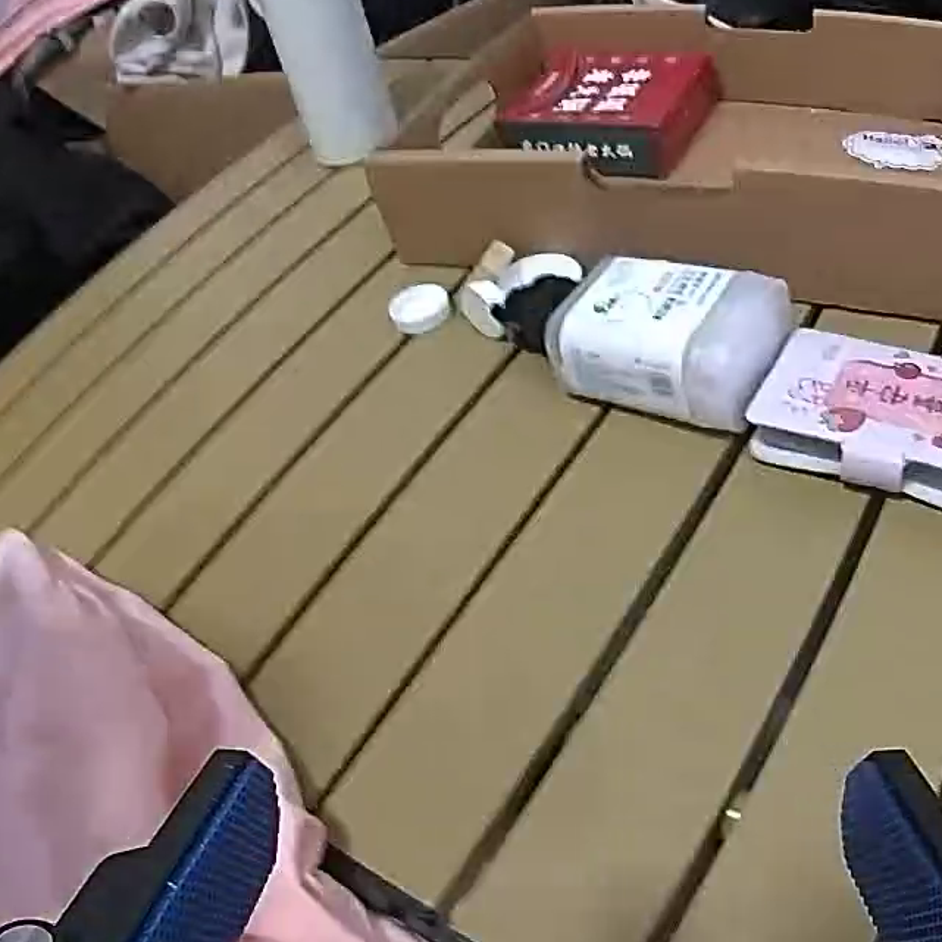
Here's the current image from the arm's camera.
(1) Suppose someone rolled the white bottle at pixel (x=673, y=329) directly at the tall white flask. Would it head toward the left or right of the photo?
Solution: Left
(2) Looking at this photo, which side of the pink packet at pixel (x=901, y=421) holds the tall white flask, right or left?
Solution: Left
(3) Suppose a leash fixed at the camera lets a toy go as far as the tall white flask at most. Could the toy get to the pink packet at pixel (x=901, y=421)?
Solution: Yes
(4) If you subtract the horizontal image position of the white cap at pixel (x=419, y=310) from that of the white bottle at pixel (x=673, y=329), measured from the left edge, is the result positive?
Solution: Yes
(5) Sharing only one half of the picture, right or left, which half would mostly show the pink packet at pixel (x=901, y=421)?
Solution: Right
